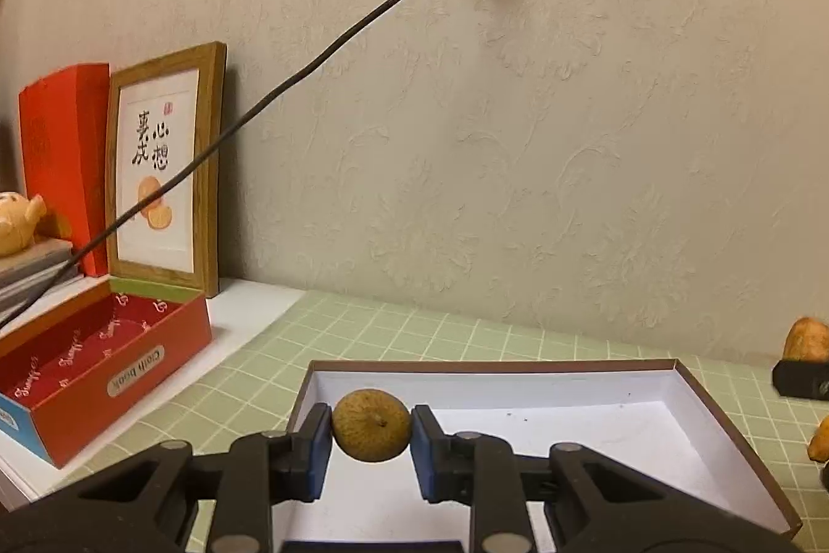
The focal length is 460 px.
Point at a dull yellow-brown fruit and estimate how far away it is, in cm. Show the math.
Position in the image: (371, 423)
Opposite edges: (371, 388), (371, 461)
Size in pixels = 461 - 388 = 73 px
Actual size ≈ 2.3 cm
Distance from the camera = focal length · actual size / size in pixels = 460 · 2.3 / 73 = 14.5 cm
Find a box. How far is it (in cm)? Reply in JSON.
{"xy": [83, 354], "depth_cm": 45.8}
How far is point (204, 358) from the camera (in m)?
0.458
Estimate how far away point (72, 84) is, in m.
0.559
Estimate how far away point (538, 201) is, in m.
0.477
